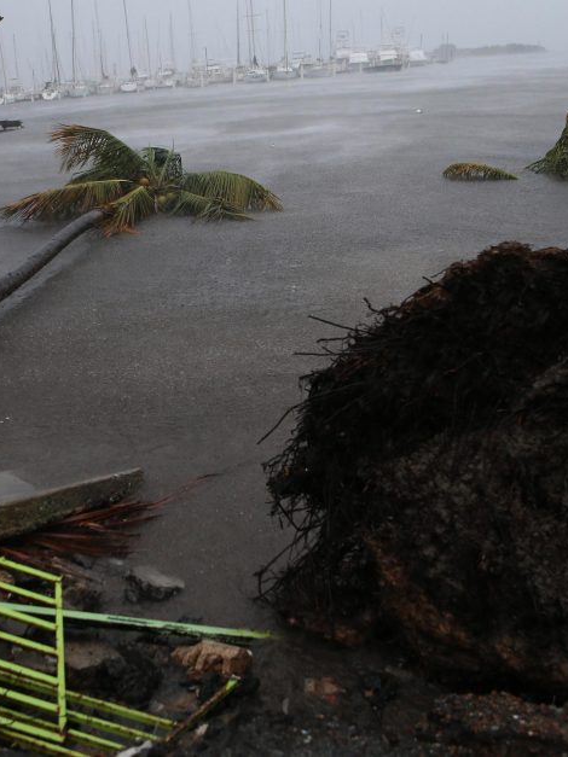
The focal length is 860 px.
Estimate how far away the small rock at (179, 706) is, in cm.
343.4
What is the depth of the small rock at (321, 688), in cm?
339.6
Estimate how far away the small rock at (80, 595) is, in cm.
415.8
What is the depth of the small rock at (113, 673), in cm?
351.0
